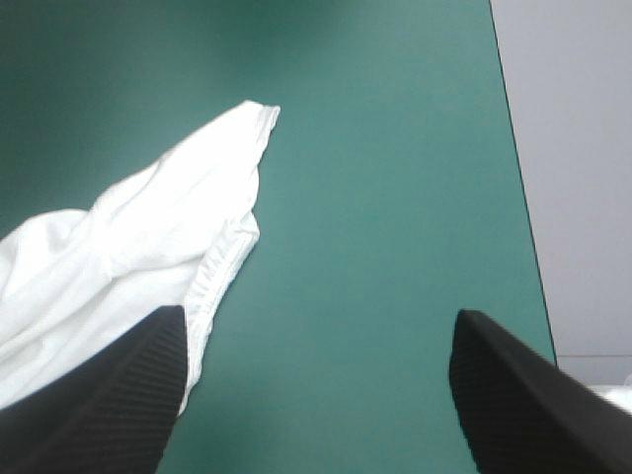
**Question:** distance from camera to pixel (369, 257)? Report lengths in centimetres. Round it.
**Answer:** 42 centimetres

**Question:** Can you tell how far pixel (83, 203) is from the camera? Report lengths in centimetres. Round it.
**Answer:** 39 centimetres

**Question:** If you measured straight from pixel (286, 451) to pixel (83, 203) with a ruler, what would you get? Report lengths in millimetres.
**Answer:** 244 millimetres

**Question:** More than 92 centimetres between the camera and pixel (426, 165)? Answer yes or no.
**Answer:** no

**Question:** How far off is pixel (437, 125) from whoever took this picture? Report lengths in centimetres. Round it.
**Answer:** 48 centimetres

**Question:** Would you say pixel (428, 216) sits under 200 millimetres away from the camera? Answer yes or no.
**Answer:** no

